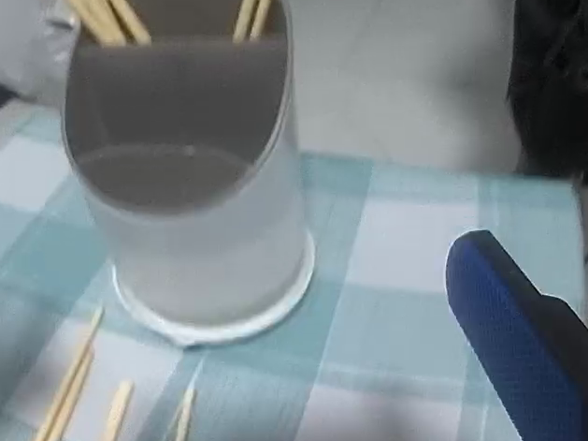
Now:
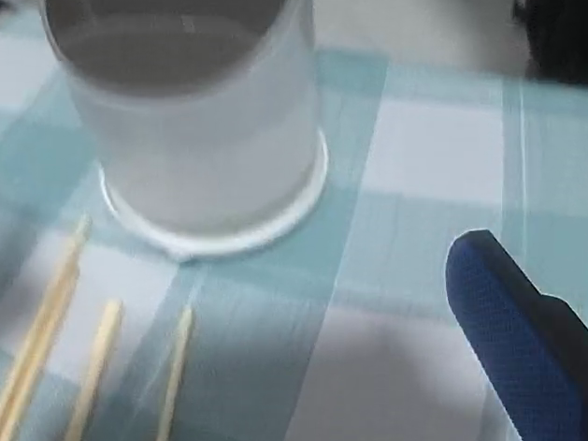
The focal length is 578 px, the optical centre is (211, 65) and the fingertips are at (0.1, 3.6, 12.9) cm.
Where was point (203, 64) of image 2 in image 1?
[201, 185]
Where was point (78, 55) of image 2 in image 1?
[92, 172]
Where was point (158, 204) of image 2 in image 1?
[164, 299]
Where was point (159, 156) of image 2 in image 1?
[164, 259]
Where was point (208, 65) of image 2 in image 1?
[206, 186]
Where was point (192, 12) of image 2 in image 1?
[192, 142]
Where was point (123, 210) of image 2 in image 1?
[133, 303]
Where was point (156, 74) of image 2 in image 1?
[161, 192]
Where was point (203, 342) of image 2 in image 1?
[203, 416]
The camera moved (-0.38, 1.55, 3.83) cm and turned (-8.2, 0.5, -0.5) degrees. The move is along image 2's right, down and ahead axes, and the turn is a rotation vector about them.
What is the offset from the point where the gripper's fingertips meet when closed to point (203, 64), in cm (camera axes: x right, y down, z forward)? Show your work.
Match in image 1: (201, 185)
Lens distortion: small
Without the rotation = (201, 185) rotated by (8.2, -0.5, 0.5) degrees = (196, 101)
Shift in y = 101 − 64 = 37 px
Pixels from centre = 101 − 65 = 36 px
Depth = (focal length × move down − pixels from centre × move ahead) / shift = (578 × 1.55 − 36 × 3.83) / 37 = (895.9 − 137.88) / 37 = 758.02 / 37 = 20.5 cm
Right of the camera = (x − centre x) × depth / focal length = (203 − 211) × 20.5 / 578 = -0.3 cm
Down from the camera = (y − centre y) × depth / focal length = (64 − 65) × 20.5 / 578 = 0.0 cm
Offset = (right, down, depth) − fingertips = (-0.3, 0.0, 20.5) − (0.1, 3.6, 12.9) = (-0.4, -3.6, 7.6) cm
Between the fingers? no
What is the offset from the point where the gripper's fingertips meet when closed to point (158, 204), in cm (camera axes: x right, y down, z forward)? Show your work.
Match in image 1: (164, 299)
Lens distortion: too large to triangulate
Depth ≈ 24.3 cm
Right of the camera ≈ -2.3 cm
Down from the camera ≈ 6.0 cm
Offset = (right, down, depth) − fingertips = (-2.3, 6.0, 24.3) − (0.1, 3.6, 12.9) = (-2.4, 2.4, 11.4) cm
Between the fingers? no
